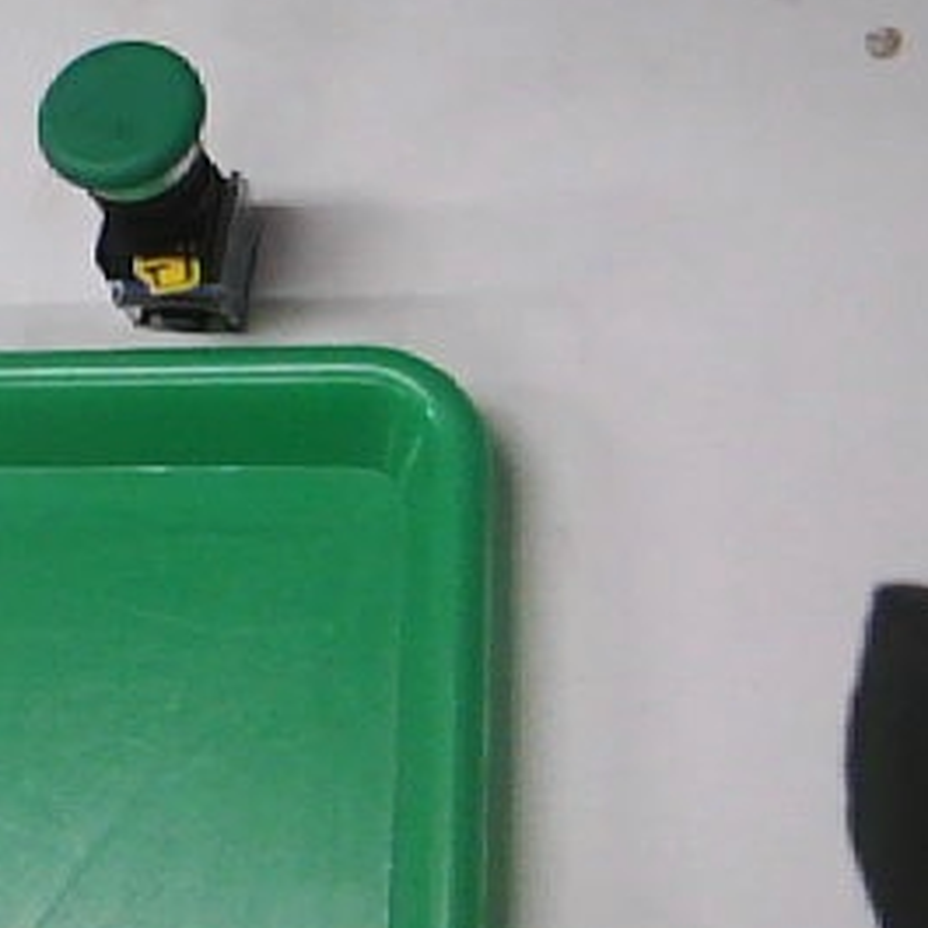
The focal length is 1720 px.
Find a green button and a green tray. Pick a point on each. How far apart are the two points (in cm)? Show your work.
Green button: pixel (124, 106), depth ≈ 37.6 cm
Green tray: pixel (92, 642), depth ≈ 39.7 cm
Gap in the image plane ≈ 12.2 cm
Depth gap = 39.7 - 37.6 = 2.1 cm
Straight-line distance = sqrt(gap in the image plane^2 + depth gap^2) = sqrt(12.2^2 + 2.1^2) = 12.4 cm
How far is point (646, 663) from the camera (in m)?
0.372
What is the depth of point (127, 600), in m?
0.400
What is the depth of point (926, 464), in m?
0.383
